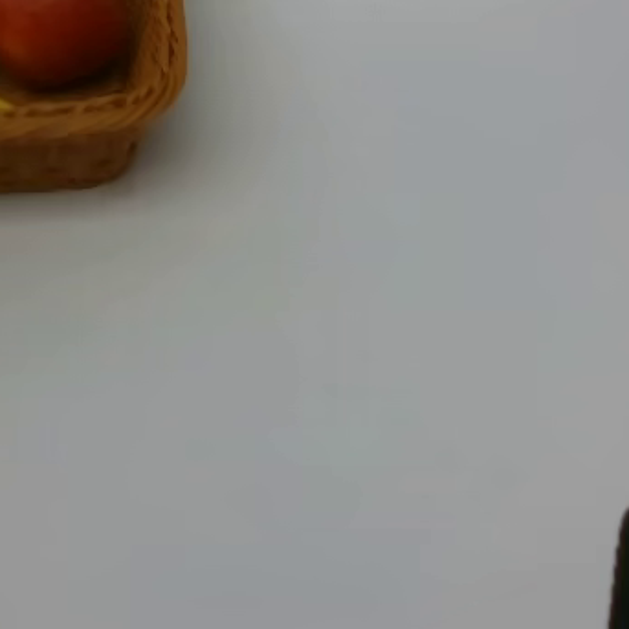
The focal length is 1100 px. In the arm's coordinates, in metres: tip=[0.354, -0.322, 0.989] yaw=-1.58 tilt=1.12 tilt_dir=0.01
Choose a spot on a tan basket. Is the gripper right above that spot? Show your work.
Tan basket: pixel (68, 138)
Going straight down, the gripper lands: below the image
Offset right in the image ≈ -0.060 m
Offset up in the image ≈ 0.316 m
Image right, in the arm's axes = (cos(yaw), sin(yaw)) = (cos(-1.58), sin(-1.58)) = (-0.009, -1.000)
Image up, in the arm's axes = (-sin(yaw), cos(yaw)) = (1.000, -0.009)
Move = offset right · image right + offset up · image up = -0.060 · (-0.009, -1.000) + 0.316 · (1.000, -0.009) = (0.317, 0.057) m
New position = tip + move = (0.354, -0.322) + (0.317, 0.057) = (0.671, -0.265) m
Distance to move = √(0.317² + 0.057²) = 0.322 m
Lined up (within 0.02 m)? 0.322 ≥ 0.02, so no
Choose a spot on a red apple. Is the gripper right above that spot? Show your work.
Red apple: pixel (44, 6)
Going straight down, the gripper lands: below the image
Offset right in the image ≈ -0.075 m
Offset up in the image ≈ 0.398 m
Image right, in the arm's axes = (cos(yaw), sin(yaw)) = (cos(-1.58), sin(-1.58)) = (-0.009, -1.000)
Image up, in the arm's axes = (-sin(yaw), cos(yaw)) = (1.000, -0.009)
Move = offset right · image right + offset up · image up = -0.075 · (-0.009, -1.000) + 0.398 · (1.000, -0.009) = (0.399, 0.071) m
New position = tip + move = (0.354, -0.322) + (0.399, 0.071) = (0.753, -0.251) m
Distance to move = √(0.399² + 0.071²) = 0.405 m
Lined up (within 0.02 m)? 0.405 ≥ 0.02, so no
